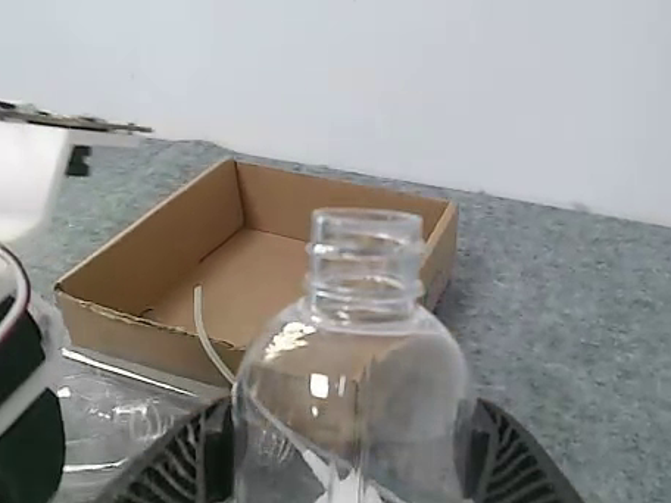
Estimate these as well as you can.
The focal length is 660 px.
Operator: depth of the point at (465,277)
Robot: Around 16 in.
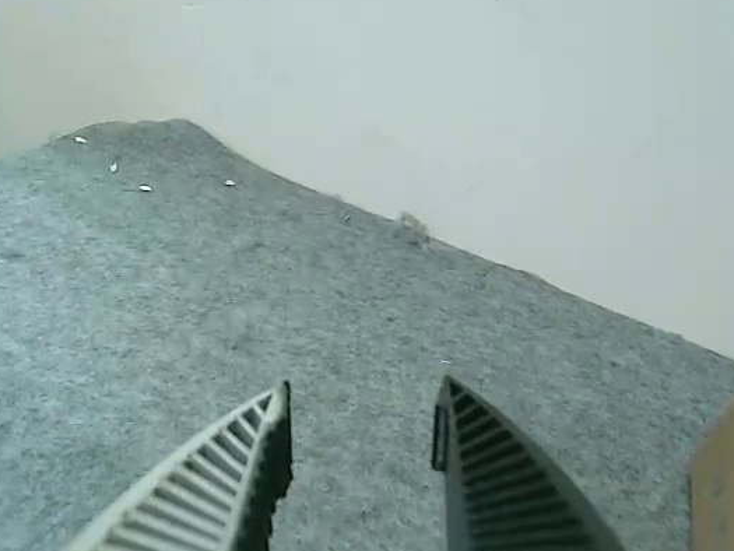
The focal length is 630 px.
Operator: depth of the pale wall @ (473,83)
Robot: Around 18 in.
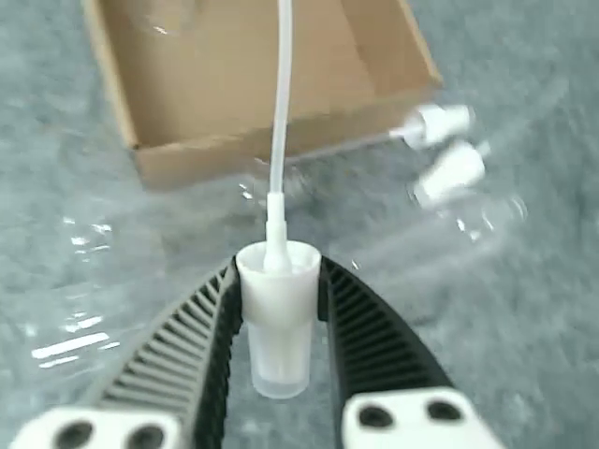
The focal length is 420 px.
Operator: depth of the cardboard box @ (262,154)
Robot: Around 9 in.
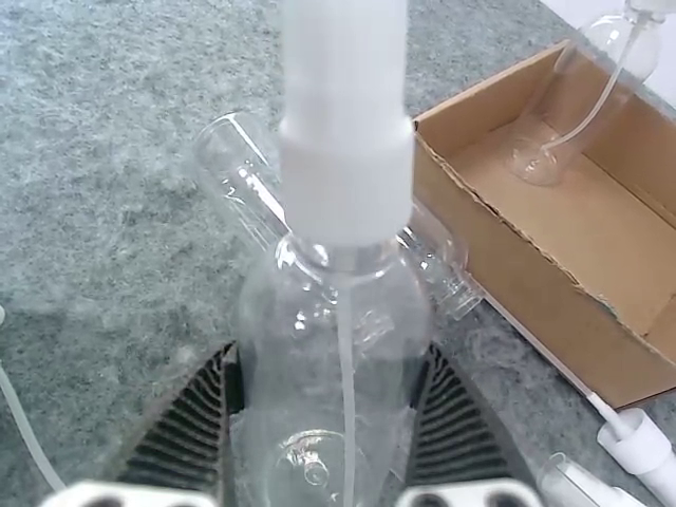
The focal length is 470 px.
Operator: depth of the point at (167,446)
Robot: Around 4 in.
